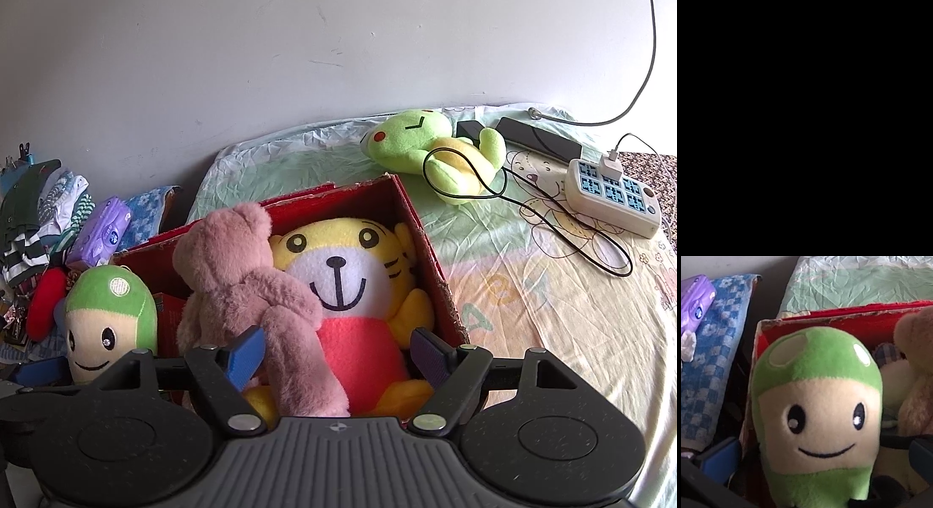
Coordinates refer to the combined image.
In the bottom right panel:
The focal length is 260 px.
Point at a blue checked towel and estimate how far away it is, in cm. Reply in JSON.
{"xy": [716, 355], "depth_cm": 41.3}
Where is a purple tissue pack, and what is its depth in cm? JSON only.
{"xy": [685, 308], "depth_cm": 41.8}
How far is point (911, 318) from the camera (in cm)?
17.3
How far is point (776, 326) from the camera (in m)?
0.236
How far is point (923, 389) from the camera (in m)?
0.168
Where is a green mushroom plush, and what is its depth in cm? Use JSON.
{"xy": [818, 404], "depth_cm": 12.2}
